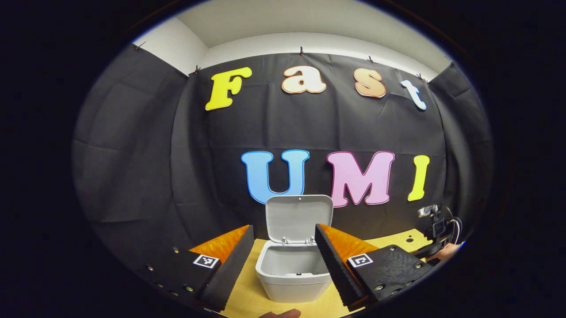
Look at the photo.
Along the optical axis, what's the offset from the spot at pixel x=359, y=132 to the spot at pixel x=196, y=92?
by 5.0 inches
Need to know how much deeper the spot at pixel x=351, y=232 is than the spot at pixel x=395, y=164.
I'd say 3.3 inches.
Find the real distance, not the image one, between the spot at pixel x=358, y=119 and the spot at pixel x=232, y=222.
Close to 38.5 inches.
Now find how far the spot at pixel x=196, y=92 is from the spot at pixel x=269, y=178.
Around 32.6 inches, point to point.
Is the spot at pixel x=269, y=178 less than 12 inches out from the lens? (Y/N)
N
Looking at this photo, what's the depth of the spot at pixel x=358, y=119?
23.8 inches from the camera.
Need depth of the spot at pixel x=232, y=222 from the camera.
30.5 inches.
